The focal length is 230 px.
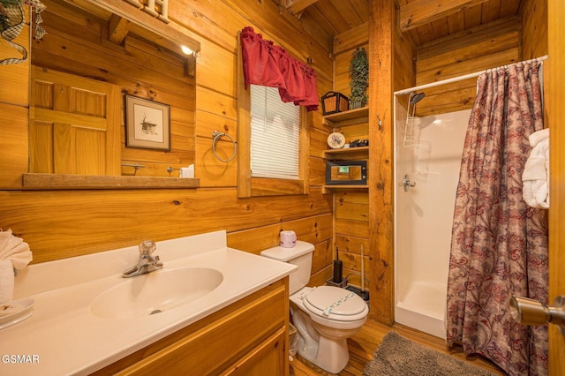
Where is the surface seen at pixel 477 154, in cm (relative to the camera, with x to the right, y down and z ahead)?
(133, -23, 155)

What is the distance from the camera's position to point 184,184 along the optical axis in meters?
1.20

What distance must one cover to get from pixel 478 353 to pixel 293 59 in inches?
97.6

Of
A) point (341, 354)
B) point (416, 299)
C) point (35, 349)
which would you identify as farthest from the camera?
point (416, 299)

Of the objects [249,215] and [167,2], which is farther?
[249,215]

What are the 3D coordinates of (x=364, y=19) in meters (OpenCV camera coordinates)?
(0.80, -1.66, 2.23)

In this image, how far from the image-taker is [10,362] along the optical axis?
0.49 m

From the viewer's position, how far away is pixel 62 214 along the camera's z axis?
0.86m

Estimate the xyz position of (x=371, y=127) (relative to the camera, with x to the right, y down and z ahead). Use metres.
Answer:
(0.76, -0.52, 1.95)

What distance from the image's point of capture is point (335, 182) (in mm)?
2258

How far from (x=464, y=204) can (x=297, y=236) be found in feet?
4.06

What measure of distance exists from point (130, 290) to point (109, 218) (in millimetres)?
315

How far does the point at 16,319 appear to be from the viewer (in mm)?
633

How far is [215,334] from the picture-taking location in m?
0.75

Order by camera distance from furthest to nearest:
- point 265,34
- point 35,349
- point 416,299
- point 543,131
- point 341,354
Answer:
point 416,299
point 265,34
point 341,354
point 543,131
point 35,349

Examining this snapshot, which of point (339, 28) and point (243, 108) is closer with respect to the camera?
point (243, 108)

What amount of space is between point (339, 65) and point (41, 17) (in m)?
2.34

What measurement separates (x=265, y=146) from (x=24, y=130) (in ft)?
3.98

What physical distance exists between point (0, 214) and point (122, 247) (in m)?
0.38

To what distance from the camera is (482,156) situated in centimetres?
152

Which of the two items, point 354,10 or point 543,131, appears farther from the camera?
point 354,10

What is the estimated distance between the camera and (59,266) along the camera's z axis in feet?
2.75

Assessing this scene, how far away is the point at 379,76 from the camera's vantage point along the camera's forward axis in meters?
1.90
